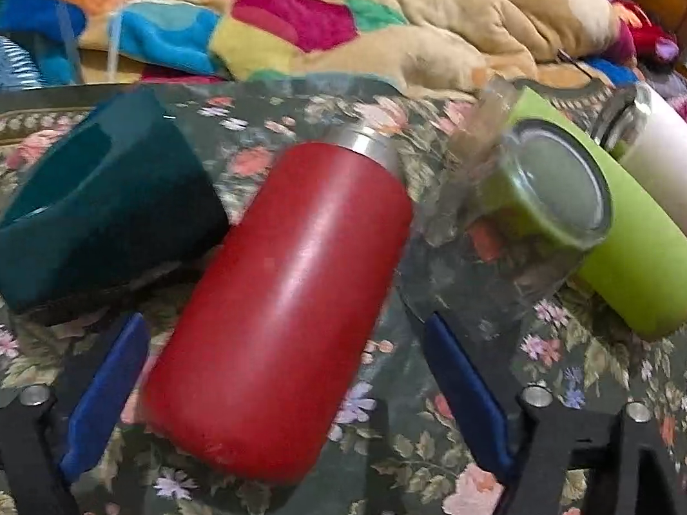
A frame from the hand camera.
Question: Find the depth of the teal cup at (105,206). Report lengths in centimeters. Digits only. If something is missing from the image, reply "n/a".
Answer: 11.5

